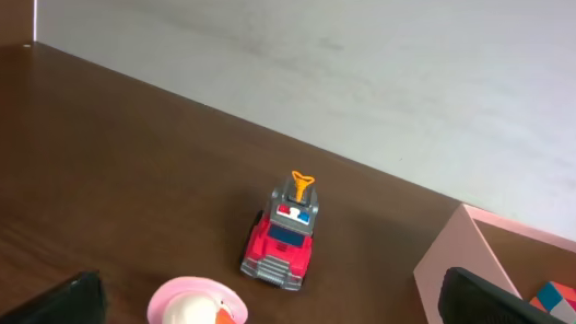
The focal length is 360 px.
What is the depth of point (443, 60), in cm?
53.9
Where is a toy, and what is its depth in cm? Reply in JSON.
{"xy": [275, 258], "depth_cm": 30.8}
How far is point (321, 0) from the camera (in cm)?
53.7
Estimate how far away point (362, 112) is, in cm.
59.6
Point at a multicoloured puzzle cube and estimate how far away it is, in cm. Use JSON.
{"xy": [569, 303], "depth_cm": 35.8}
